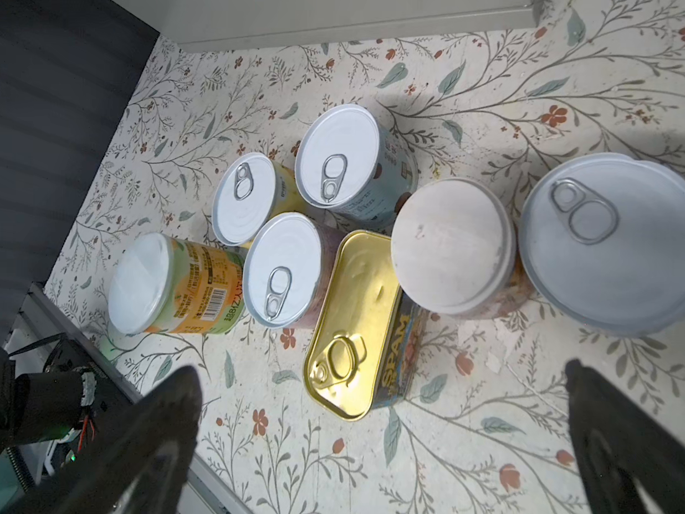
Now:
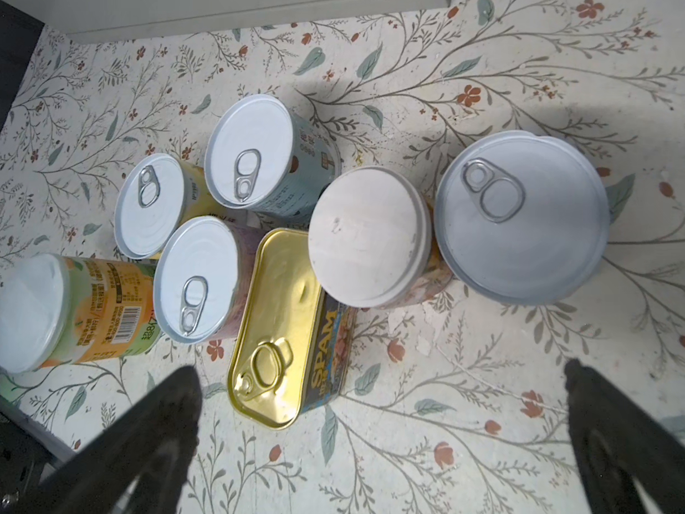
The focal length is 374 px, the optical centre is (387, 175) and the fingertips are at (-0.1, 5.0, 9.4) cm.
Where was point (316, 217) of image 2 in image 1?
[400, 222]
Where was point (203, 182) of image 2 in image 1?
[293, 181]
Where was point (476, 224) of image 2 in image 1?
[563, 244]
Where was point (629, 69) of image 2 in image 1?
out of view
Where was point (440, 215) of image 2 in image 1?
[525, 231]
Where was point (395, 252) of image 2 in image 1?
[479, 262]
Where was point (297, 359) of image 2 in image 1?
[371, 356]
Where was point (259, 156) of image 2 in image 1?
[346, 161]
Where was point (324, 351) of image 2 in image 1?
[395, 353]
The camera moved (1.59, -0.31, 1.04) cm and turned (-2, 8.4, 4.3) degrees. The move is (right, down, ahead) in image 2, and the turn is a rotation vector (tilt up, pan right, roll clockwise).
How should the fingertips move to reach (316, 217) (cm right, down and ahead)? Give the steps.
Same point in image 1: (400, 222)
Lens distortion: small
Corrected for the turn = (400, 222) rotated by (2, -8.4, -4.3) degrees = (348, 210)
Shift in x = 348 − 316 = 32 px
Pixels from centre = 348 − 387 = -39 px
Depth = (focal length × move right − pixels from centre × move ahead) ÷ shift = (374 × 1.59 − (-39) × 1.04) ÷ 32 = (594.66 − (-40.56)) ÷ 32 = 635.22 ÷ 32 = 19.9 cm
Right of the camera = (x − centre x) × depth ÷ focal length = (316 − 387) × 19.9 ÷ 374 = -3.8 cm
Down from the camera = (y − centre y) × depth ÷ focal length = (217 − 175) × 19.9 ÷ 374 = 2.2 cm
Offset = (right, down, depth) − fingertips = (-3.8, 2.2, 19.9) − (-0.1, 5.0, 9.4) = (-3.7, -2.8, 10.5) cm
Would closing now pinch that exact spot? no
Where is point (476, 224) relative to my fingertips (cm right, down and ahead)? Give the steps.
Same point in image 1: (563, 244)
Lens distortion: small
Corrected for the turn = (563, 244) rotated by (2, -8.4, -4.3) degrees = (503, 217)
Shift in x = 503 − 476 = 27 px
Pixels from centre = 503 − 387 = 116 px
Depth = (focal length × move right − pixels from centre × move ahead) ÷ shift = (374 × 1.59 − 116 × 1.04) ÷ 27 = (594.66 − 120.64) ÷ 27 = 474.02 ÷ 27 = 17.6 cm
Right of the camera = (x − centre x) × depth ÷ focal length = (476 − 387) × 17.6 ÷ 374 = 4.2 cm
Down from the camera = (y − centre y) × depth ÷ focal length = (224 − 175) × 17.6 ÷ 374 = 2.3 cm
Offset = (right, down, depth) − fingertips = (4.2, 2.3, 17.6) − (-0.1, 5.0, 9.4) = (4.3, -2.7, 8.2) cm
Would closing now pinch that exact spot? no
